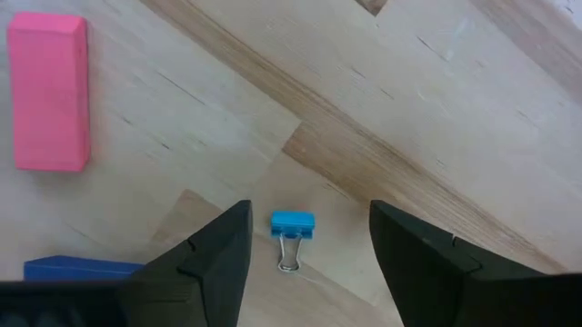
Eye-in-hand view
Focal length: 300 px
Prompt: If the pink eraser is the target, which direction of camera turn would worsen the aim, right or left?
Response: Right

Prompt: If the arm reached for the image centre instead of the pink eraser, which way would it be off from the pink eraser, right or left?
Response: Right

